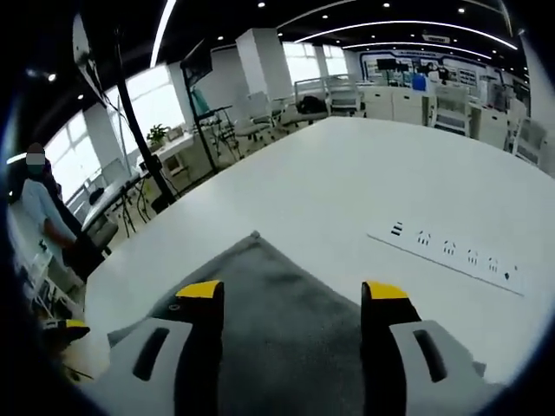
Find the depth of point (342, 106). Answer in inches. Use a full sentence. Point (342, 106) appears at a camera distance of 88.1 inches.
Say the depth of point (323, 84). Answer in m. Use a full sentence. The camera is separated from point (323, 84) by 2.190 meters.
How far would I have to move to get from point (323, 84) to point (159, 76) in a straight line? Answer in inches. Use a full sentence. The real-world distance between point (323, 84) and point (159, 76) is approximately 143.7 inches.
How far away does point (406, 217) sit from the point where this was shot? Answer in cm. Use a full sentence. Measured from the camera, point (406, 217) is 23.1 centimeters away.
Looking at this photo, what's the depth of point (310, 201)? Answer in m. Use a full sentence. The camera sees point (310, 201) at a depth of 0.317 meters.
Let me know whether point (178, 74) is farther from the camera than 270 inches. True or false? false
